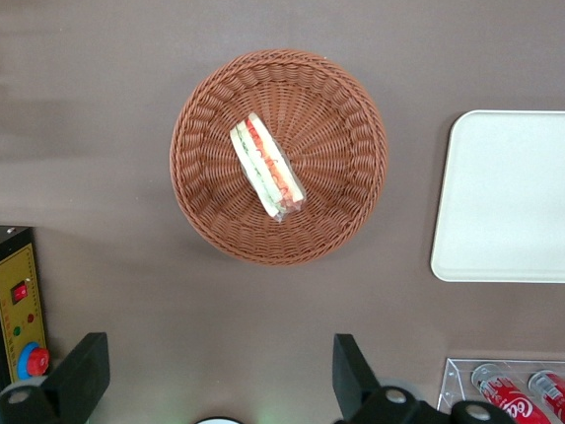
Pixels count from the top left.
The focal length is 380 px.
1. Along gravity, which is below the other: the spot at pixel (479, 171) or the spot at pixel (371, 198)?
the spot at pixel (479, 171)
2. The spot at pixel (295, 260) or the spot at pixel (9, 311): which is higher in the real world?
the spot at pixel (9, 311)
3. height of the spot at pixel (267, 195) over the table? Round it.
0.12 m
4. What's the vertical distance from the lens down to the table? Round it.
0.57 m
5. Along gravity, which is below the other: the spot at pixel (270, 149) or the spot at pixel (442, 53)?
the spot at pixel (442, 53)
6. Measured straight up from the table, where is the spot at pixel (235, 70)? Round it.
0.06 m
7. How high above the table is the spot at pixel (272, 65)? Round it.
0.05 m
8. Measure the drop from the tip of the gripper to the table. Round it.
0.43 m
